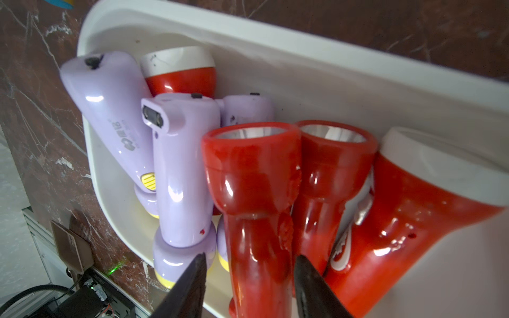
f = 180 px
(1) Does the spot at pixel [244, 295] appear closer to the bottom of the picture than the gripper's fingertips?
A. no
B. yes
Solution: B.
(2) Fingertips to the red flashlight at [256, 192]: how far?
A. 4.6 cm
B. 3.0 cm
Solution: A.
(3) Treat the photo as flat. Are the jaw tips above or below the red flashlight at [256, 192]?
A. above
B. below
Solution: B.
